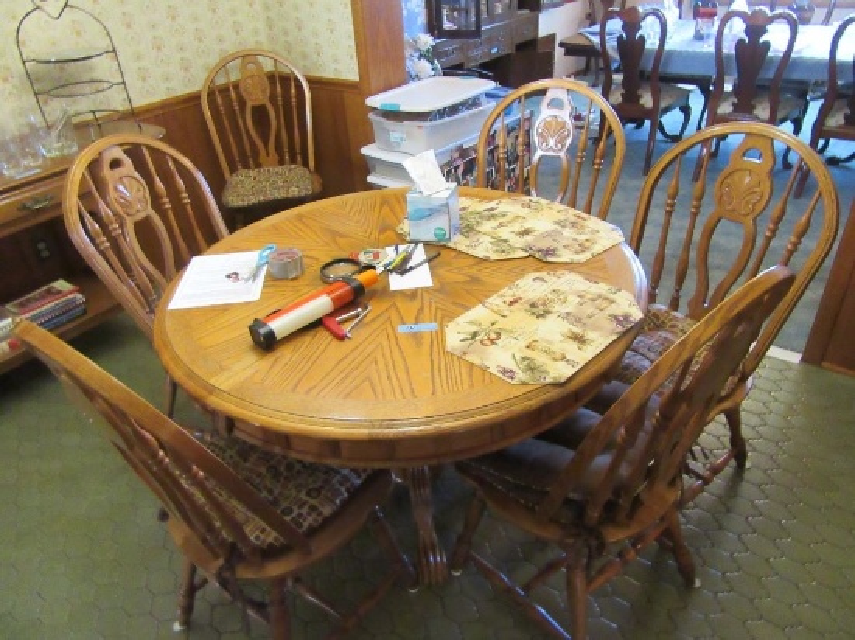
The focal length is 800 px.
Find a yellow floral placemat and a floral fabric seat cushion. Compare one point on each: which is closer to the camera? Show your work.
Yellow floral placemat: pixel (529, 230), depth ≈ 182.9 cm
Floral fabric seat cushion: pixel (285, 486), depth ≈ 156.1 cm
Comparison: 156.1 < 182.9
Answer: floral fabric seat cushion
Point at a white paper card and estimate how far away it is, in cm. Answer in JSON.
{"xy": [218, 281], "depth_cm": 170.0}
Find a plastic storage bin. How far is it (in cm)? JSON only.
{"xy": [429, 93], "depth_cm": 286.6}
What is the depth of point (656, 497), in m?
1.482
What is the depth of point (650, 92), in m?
3.901
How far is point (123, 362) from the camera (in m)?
2.664
